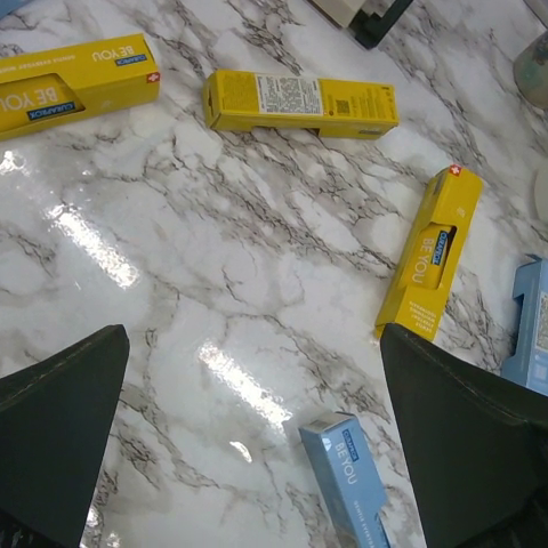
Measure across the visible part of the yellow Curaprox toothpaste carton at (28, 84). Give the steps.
Actual size ≈ 4.8 cm
Edges: (23, 55), (36, 130)
Size in pixels = √((36 − 23)² + (130 − 55)²) = 76 px
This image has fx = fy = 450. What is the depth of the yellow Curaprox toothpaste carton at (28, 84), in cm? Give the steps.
Distance from the camera = focal length × actual size / size in pixels = 450 × 4.8 / 76 = 28.4 cm
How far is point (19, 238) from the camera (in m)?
0.30
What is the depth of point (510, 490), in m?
0.07
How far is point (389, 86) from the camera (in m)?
0.39
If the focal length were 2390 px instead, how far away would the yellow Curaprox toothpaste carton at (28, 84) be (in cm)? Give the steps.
Distance from the camera = focal length × actual size / size in pixels = 2390 × 4.8 / 76 = 150.9 cm
